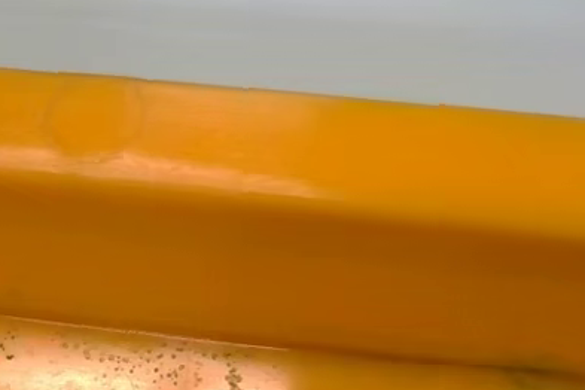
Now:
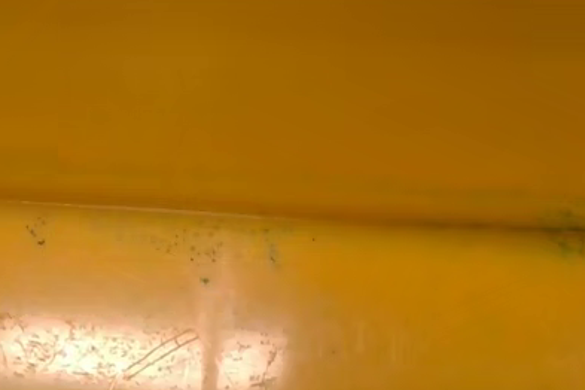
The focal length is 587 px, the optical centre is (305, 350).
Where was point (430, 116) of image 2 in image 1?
[373, 298]
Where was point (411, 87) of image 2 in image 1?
[350, 281]
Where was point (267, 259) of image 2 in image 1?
[227, 385]
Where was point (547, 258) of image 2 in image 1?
out of view
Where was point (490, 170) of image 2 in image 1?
[439, 331]
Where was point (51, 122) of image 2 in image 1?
[10, 274]
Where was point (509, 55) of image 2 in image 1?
[441, 271]
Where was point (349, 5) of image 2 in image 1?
[278, 233]
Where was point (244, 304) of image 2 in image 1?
out of view
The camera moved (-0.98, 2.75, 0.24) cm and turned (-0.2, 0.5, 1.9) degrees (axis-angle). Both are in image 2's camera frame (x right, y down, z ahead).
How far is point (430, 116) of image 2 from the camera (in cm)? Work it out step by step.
Same point in image 1: (373, 298)
Lens distortion: small
Corrected for the turn = (373, 298) rotated by (0.2, -0.5, -1.9) degrees = (366, 294)
Parallax in y = 294 − 116 = 178 px
Pixels from centre = 294 − 350 = -56 px
Depth = (focal length × move down − pixels from centre × move ahead) ÷ parallax = (587 × 2.75 − (-56) × 0.24) ÷ 178 = (1614.25 − (-13.44)) ÷ 178 = 1627.69 ÷ 178 = 9.1 cm
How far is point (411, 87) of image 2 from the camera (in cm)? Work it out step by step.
Same point in image 1: (350, 281)
Lens distortion: small
Corrected for the turn = (350, 281) rotated by (0.2, -0.5, -1.9) degrees = (343, 278)
Parallax in y = 278 − 87 = 191 px
Pixels from centre = 278 − 350 = -72 px
Depth = (focal length × move down − pixels from centre × move ahead) ÷ parallax = (587 × 2.75 − (-72) × 0.24) ÷ 191 = (1614.25 − (-17.28)) ÷ 191 = 1631.53 ÷ 191 = 8.5 cm
